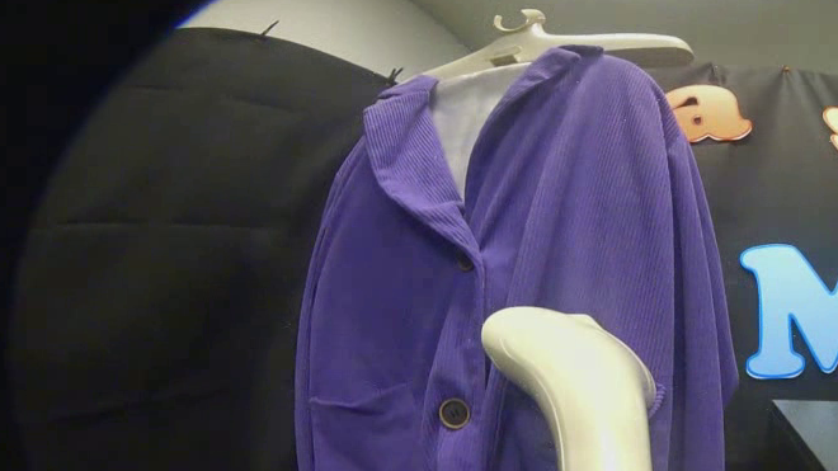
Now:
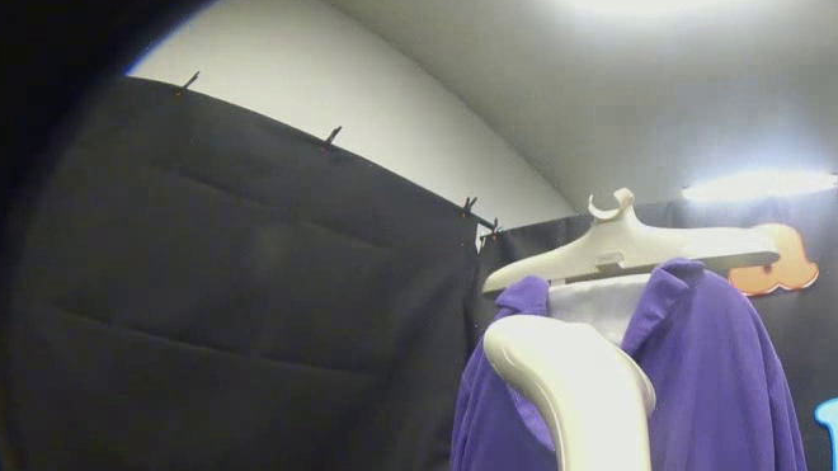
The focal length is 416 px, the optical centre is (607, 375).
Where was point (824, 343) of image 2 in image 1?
[754, 192]
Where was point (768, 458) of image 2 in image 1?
[664, 212]
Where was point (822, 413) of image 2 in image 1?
[747, 258]
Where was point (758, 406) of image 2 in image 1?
[652, 158]
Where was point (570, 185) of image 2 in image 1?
hidden
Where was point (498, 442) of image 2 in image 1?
[355, 224]
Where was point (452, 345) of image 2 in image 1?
hidden
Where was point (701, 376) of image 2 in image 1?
[584, 128]
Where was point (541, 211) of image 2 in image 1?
hidden
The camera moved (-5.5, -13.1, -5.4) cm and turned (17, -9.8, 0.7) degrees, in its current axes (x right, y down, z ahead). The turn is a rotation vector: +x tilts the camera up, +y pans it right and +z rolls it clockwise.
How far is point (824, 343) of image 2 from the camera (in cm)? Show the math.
In image 1: (754, 192)
Lens distortion: too large to triangulate
Estimated depth ≈ 88.1 cm
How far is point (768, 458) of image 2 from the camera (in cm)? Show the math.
In image 1: (664, 212)
Lens distortion: too large to triangulate
Estimated depth ≈ 33.6 cm
